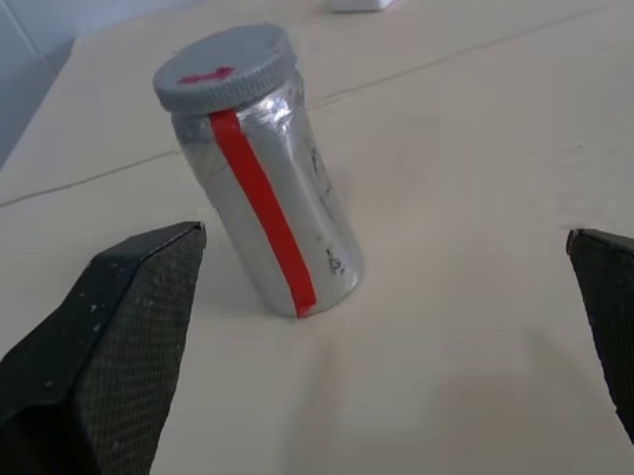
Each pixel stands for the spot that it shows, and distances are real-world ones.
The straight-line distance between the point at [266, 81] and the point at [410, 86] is 7.7 inches.
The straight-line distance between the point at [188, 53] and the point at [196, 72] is 0.8 inches.
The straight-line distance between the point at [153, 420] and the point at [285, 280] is 5.2 inches.
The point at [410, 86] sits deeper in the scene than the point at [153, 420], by 10.5 inches.
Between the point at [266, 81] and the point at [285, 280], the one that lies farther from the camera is the point at [285, 280].
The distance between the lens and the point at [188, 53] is 7.7 inches.
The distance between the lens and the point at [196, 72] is 7.1 inches.
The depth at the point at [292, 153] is 7.3 inches.
